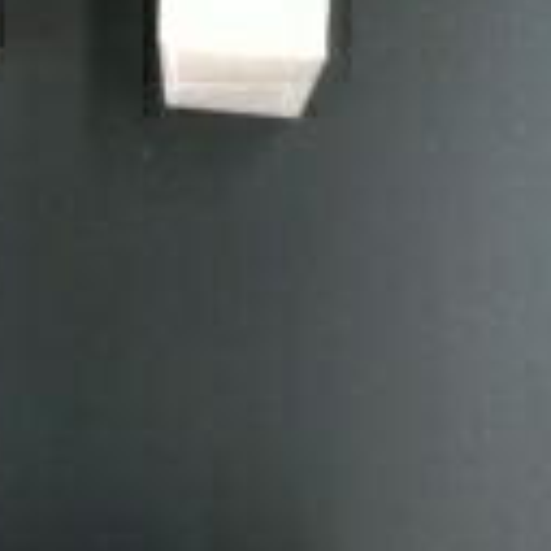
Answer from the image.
depth of the spot at column 366, row 305	155 millimeters
the spot at column 67, row 193 observed depth	148 millimeters
the spot at column 401, row 544 camera depth	154 millimeters
